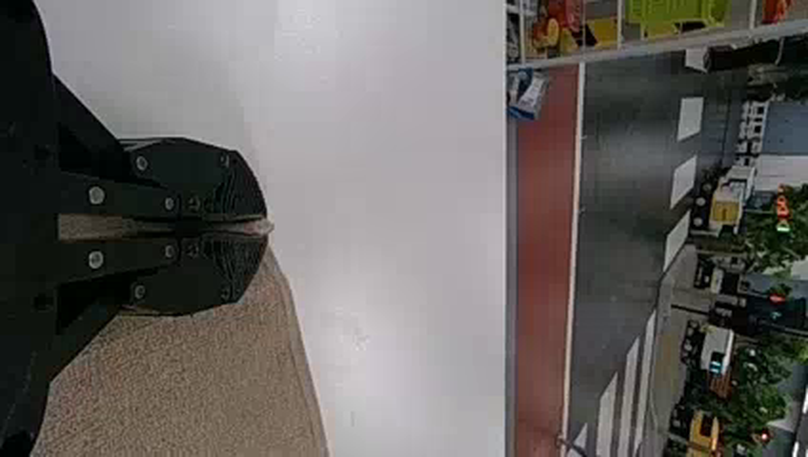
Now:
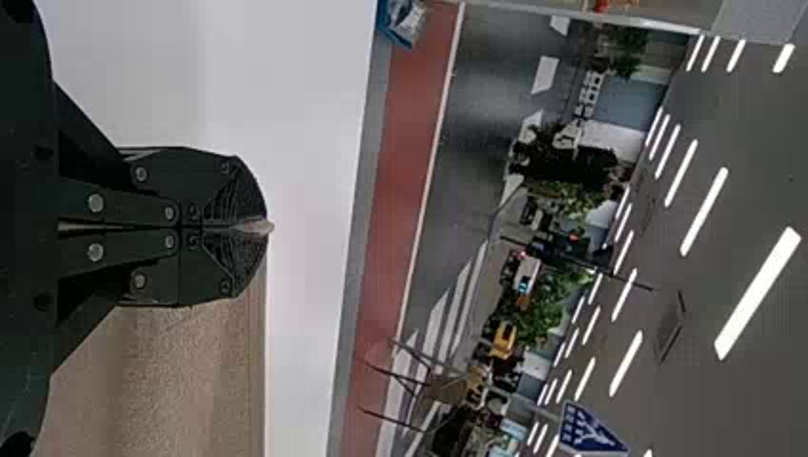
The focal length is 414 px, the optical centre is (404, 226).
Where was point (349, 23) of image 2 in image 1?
[478, 86]
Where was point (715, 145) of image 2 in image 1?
out of view
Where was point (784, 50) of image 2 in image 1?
out of view
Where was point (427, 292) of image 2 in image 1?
[592, 377]
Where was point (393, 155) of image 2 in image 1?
[531, 229]
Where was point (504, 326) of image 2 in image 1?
[700, 418]
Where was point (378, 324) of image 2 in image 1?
[538, 420]
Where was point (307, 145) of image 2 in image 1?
[445, 234]
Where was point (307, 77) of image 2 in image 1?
[436, 153]
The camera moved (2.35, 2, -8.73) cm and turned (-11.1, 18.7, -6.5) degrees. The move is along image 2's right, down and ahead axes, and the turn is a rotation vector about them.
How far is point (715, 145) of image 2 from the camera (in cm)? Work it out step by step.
In image 1: out of view, so can't triangulate
Depth: about 604.8 cm
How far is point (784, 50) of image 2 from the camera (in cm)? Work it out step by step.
In image 1: out of view, so can't triangulate
Depth: about 480.4 cm
